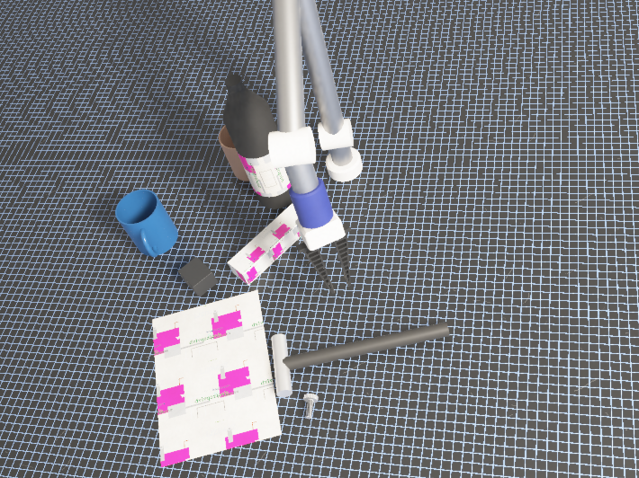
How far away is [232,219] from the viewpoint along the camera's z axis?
153.7cm

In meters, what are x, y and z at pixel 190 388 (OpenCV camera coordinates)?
(-0.229, 0.265, 1.327)

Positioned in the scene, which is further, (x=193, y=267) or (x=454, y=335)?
(x=193, y=267)

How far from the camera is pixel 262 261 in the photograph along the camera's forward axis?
1.424m

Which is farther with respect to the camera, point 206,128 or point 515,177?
point 206,128

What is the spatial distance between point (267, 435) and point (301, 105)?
1.787 feet

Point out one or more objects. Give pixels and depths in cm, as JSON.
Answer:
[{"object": "box", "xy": [265, 247], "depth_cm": 142.6}, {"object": "hammer", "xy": [344, 351], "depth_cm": 127.8}, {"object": "mug", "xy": [150, 230], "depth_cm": 146.5}, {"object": "bottle", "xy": [252, 142], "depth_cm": 137.2}]

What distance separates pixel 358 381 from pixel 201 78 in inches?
35.93

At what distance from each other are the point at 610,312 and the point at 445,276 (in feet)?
0.936

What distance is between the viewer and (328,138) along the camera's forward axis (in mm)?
1447

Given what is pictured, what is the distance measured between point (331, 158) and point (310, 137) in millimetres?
427

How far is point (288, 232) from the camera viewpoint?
4.714 ft

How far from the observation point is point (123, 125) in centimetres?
178.2

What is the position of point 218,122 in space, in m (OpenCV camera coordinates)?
(-0.231, -0.266, 1.718)

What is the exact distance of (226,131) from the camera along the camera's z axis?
156.6cm

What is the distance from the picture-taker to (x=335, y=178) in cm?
152.9

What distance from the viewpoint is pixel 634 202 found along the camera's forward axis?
1.357m

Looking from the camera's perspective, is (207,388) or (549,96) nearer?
(207,388)
